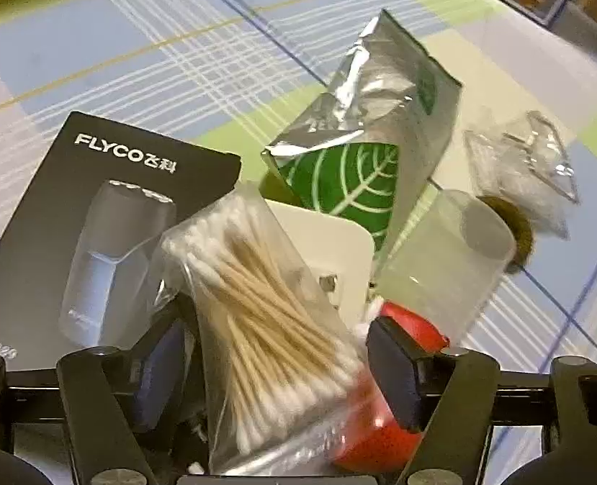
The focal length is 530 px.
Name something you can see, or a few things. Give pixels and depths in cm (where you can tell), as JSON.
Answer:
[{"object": "cork", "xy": [521, 232], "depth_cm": 30.2}, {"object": "clear plastic packet", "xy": [523, 161]}, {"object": "green leaf", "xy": [370, 127], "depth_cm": 26.9}, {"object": "black FLYCO shaver box", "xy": [103, 247], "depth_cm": 18.0}]

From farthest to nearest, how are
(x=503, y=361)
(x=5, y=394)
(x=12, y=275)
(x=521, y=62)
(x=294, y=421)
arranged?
1. (x=521, y=62)
2. (x=503, y=361)
3. (x=12, y=275)
4. (x=294, y=421)
5. (x=5, y=394)

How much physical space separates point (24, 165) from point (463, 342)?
238mm

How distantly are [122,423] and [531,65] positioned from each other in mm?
490

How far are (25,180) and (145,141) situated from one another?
0.074 m

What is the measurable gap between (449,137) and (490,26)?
8.25 inches

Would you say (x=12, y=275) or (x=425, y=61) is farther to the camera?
(x=425, y=61)

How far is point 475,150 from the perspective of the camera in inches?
13.69

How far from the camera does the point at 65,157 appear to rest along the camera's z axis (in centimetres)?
19.5

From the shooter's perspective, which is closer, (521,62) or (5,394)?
(5,394)

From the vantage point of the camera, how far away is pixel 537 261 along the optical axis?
0.314 metres

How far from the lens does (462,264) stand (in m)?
0.293

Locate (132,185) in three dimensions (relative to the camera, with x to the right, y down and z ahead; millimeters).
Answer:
(-63, -21, 198)

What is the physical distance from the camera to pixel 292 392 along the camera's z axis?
0.141 meters

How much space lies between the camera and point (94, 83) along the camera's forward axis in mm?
281

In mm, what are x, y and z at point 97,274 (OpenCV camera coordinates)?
(-68, 12, 174)

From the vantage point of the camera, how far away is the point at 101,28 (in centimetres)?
30.6

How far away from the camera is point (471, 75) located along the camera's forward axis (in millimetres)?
404
